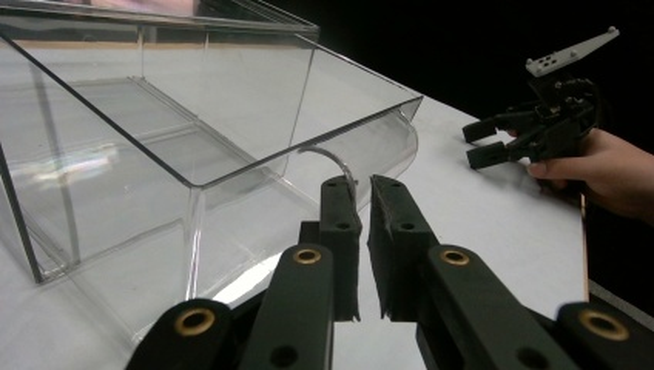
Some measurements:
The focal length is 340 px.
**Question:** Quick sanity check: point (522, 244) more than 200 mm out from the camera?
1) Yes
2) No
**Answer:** 1

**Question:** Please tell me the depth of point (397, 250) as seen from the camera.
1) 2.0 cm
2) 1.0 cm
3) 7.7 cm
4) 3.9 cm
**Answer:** 3

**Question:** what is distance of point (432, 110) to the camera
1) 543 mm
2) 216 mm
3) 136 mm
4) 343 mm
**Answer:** 1

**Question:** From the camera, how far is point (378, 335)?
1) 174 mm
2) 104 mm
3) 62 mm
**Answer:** 1

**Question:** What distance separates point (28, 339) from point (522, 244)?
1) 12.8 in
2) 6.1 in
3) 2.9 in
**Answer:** 1

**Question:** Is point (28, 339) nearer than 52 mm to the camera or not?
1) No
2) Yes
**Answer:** 1

